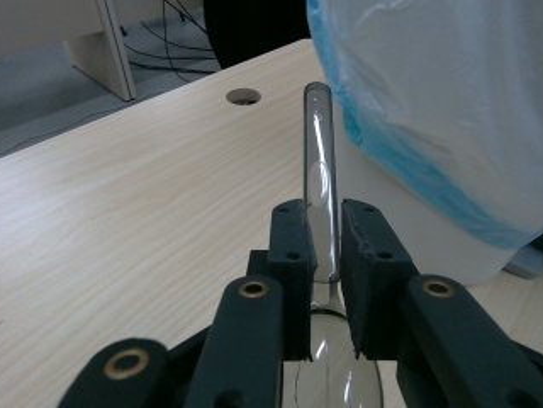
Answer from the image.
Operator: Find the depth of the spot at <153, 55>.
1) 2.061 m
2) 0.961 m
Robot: 1
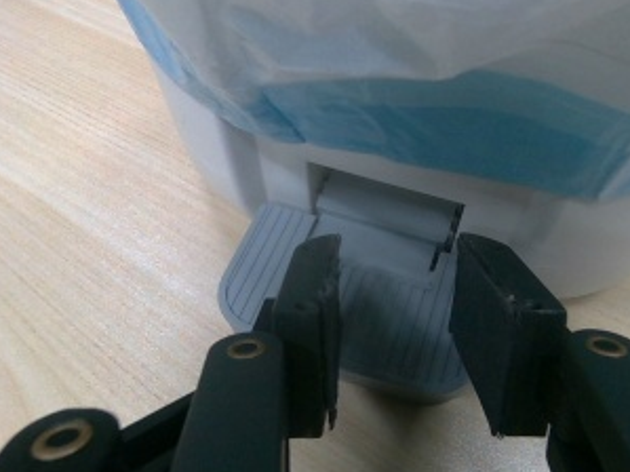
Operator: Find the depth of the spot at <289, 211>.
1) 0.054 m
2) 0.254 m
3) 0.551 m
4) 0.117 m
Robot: 4
